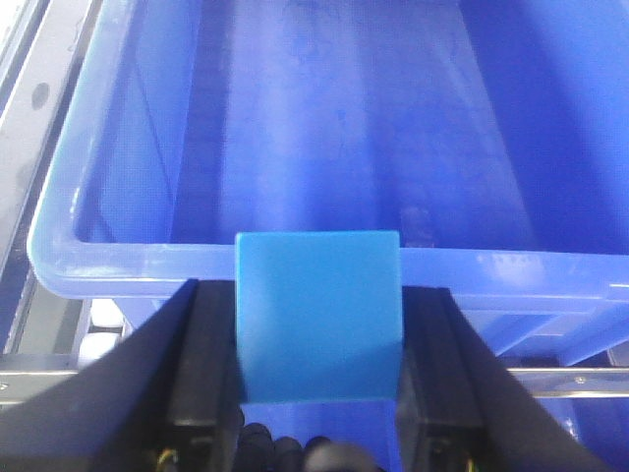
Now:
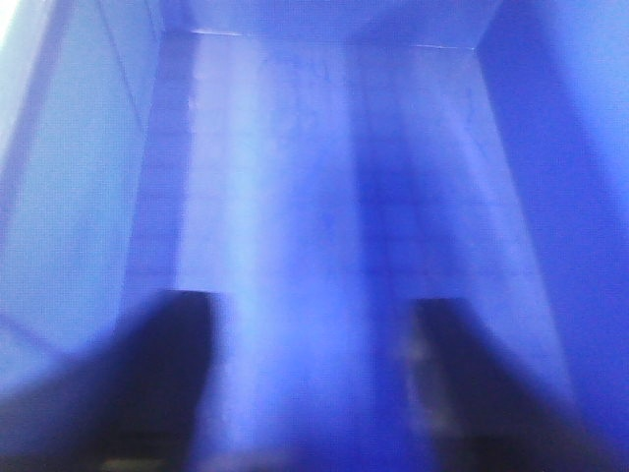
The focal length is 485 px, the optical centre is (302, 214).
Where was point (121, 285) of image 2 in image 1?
[180, 145]
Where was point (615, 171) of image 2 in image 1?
[558, 54]
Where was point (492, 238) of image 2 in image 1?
[470, 132]
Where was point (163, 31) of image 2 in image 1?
out of view
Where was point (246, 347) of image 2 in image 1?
[277, 191]
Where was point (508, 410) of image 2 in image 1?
on the gripper
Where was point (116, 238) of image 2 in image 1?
[179, 105]
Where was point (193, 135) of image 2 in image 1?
[232, 51]
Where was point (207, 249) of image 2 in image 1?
[245, 127]
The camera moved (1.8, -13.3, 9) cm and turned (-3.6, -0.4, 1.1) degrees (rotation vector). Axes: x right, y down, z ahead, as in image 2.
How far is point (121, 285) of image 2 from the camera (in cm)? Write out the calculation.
In image 1: (180, 145)
Lens distortion: small
Without the rotation = (180, 145) rotated by (3.6, 0.4, -1.1) degrees = (181, 116)
Parallax in y = 116 - 285 = -169 px
Pixels from centre = 116 - 214 = -98 px
Depth = (focal length * move down - pixels from centre * move ahead) / parallax = (485 * (-13.3) - (-98) * 9) / (-169) = (-6450.5 - (-882)) / (-169) = -5568.5 / (-169) = 32.9 cm
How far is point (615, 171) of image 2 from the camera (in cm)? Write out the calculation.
In image 1: (558, 54)
Lens distortion: small
Without the rotation = (558, 54) rotated by (3.6, 0.4, -1.1) degrees = (565, 14)
Parallax in y = 14 - 171 = -157 px
Pixels from centre = 14 - 214 = -200 px
Depth = (focal length * move down - pixels from centre * move ahead) / parallax = (485 * (-13.3) - (-200) * 9) / (-157) = (-6450.5 - (-1800)) / (-157) = -4650.5 / (-157) = 29.6 cm
